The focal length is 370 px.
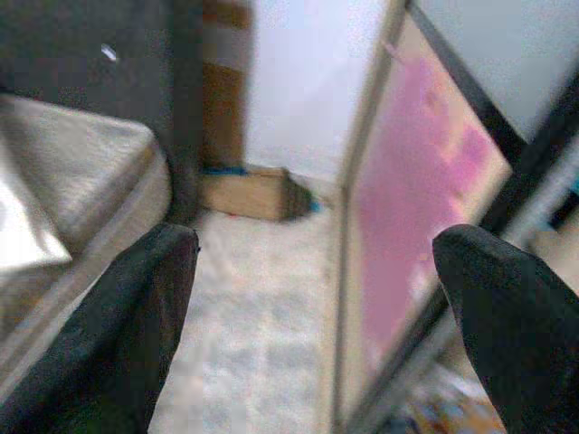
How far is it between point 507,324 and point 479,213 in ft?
0.954

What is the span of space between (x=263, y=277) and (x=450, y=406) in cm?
62.1

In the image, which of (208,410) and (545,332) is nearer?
(545,332)

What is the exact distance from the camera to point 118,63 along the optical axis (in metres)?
0.785

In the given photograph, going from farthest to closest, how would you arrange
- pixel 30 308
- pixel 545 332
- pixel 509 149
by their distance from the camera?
1. pixel 30 308
2. pixel 509 149
3. pixel 545 332

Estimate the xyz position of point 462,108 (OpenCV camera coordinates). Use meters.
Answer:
(0.201, -0.122, 0.418)

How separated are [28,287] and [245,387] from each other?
49.2cm

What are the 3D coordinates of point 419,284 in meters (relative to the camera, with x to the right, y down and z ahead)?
(0.157, 0.083, 0.435)

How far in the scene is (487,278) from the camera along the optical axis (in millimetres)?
77

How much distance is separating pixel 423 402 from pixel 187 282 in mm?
547

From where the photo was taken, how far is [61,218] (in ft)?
1.917

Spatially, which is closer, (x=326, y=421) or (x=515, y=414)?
(x=515, y=414)

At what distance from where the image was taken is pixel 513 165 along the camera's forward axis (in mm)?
298

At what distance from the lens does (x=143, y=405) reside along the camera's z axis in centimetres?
6.8

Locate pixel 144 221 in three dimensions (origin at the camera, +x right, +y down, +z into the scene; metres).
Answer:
(-0.316, 0.014, 0.804)

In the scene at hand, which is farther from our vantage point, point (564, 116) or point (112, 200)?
point (112, 200)

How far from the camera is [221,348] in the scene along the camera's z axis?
0.873m

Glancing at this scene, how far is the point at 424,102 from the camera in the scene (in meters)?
0.557

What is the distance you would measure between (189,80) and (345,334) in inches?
26.98

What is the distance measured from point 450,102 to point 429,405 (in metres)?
0.419

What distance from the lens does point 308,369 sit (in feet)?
2.842

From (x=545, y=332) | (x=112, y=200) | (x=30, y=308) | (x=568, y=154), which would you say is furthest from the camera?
(x=112, y=200)

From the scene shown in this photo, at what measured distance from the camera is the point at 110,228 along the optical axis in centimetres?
67.1
